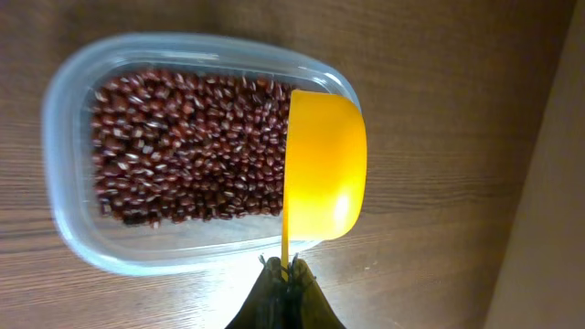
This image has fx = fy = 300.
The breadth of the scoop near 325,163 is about 28 mm.
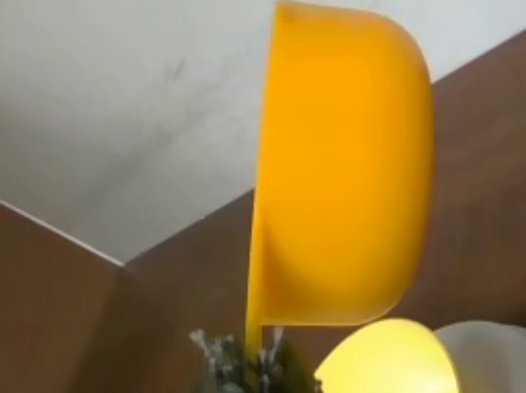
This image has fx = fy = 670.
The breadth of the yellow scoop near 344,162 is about 29 mm.
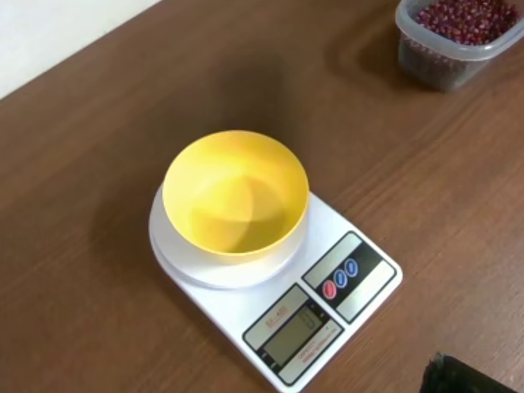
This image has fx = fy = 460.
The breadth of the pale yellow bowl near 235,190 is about 115 mm.
